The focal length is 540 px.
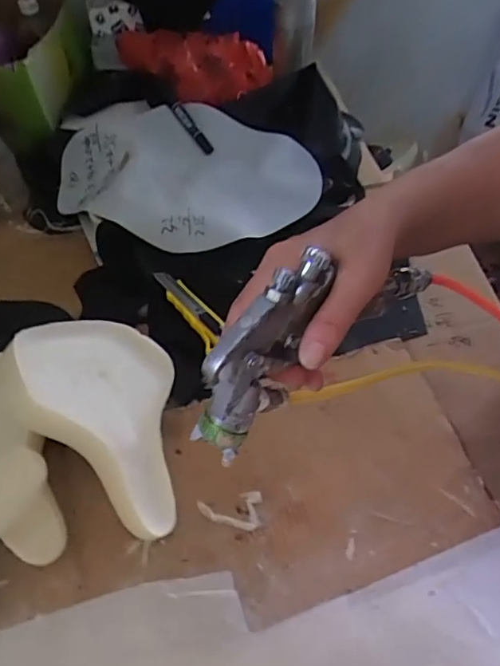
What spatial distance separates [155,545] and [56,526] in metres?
0.103

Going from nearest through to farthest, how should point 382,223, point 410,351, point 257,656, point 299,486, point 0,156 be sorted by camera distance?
point 382,223
point 257,656
point 299,486
point 410,351
point 0,156

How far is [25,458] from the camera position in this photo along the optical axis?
1.755ft

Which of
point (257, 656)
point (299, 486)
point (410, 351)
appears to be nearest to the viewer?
point (257, 656)

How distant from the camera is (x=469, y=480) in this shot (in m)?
0.599

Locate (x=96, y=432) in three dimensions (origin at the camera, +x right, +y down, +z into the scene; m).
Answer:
(-0.158, 0.103, 0.561)

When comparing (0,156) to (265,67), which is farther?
(265,67)

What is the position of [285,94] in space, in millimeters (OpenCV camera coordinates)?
(58, -395, 900)

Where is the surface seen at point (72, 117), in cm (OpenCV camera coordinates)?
(-28.5, -34.7, 87.7)

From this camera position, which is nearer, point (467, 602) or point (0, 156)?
point (467, 602)

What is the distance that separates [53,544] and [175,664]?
16.6cm

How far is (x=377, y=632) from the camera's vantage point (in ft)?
1.743

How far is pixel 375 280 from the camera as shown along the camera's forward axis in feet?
1.051

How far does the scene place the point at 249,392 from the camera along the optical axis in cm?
32.5

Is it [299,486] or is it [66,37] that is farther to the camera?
[66,37]

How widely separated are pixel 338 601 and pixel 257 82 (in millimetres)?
836

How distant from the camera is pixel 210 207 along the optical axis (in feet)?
2.552

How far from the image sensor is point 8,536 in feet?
1.757

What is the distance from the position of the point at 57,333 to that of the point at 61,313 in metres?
0.169

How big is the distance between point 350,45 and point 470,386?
858mm

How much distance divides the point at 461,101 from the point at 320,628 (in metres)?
1.500

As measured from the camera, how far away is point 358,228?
1.071ft

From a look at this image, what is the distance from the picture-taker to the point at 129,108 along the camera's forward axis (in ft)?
2.901
